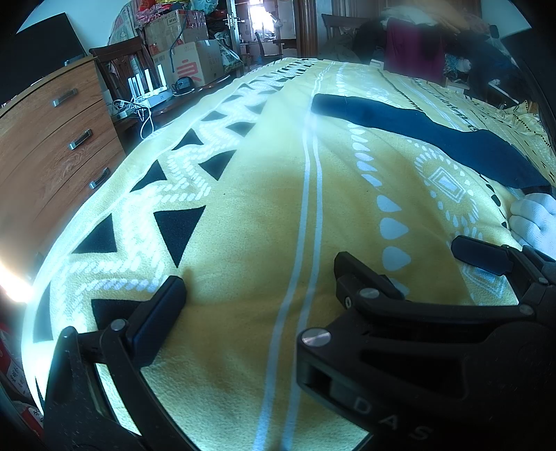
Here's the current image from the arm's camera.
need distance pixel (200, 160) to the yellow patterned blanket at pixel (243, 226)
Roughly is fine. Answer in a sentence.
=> The segment joining pixel (200, 160) and the yellow patterned blanket at pixel (243, 226) has a length of 9 centimeters.
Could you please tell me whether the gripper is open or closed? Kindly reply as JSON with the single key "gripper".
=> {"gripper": "open"}
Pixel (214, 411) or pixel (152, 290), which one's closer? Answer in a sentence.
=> Looking at pixel (152, 290) and pixel (214, 411), the camera sits closer to pixel (214, 411).
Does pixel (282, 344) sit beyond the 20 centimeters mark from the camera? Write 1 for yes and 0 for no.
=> 0
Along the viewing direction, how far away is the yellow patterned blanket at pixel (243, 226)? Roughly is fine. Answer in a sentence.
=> The camera is separated from the yellow patterned blanket at pixel (243, 226) by 14 centimeters.
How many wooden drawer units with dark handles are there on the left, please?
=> Just one
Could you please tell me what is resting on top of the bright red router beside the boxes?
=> The router beside the boxes is white rather than red, and nothing appears to be resting on it.
